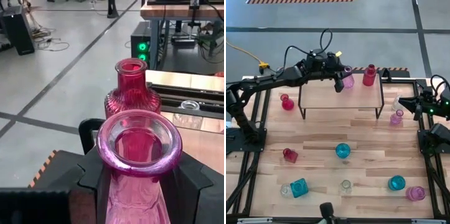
From the camera, how far is the ribbed red vase at pixel x=129, y=93 (m)?
0.19
From the camera, how far is point x=44, y=102 (m)?
2.14
From the camera, how far is point x=203, y=86 (m)?
0.61
From the camera, how far is point x=78, y=58 (m)?
2.90
From the camera, how far is point x=156, y=191 (m)?
0.09
From the camera, how far is point x=22, y=107 (m)?
2.12
Point x=48, y=54 and point x=73, y=157: which is further from the camera?
point x=48, y=54
